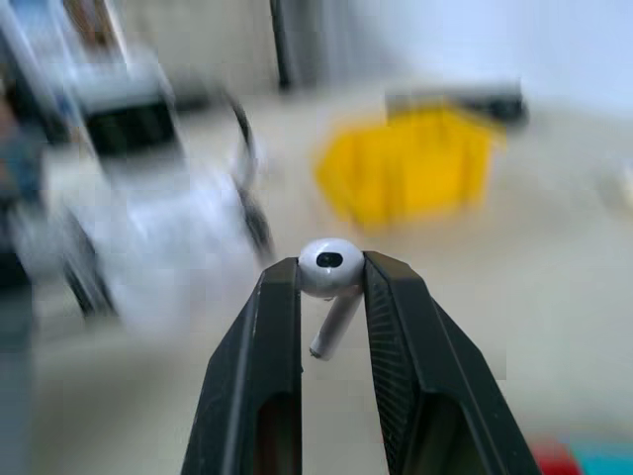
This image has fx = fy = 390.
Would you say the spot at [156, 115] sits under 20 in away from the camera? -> yes
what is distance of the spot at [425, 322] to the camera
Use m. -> 0.067
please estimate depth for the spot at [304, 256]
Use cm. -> 10.1
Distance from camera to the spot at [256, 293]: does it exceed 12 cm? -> no
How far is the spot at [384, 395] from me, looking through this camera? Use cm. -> 7.1
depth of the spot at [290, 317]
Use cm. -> 6.8
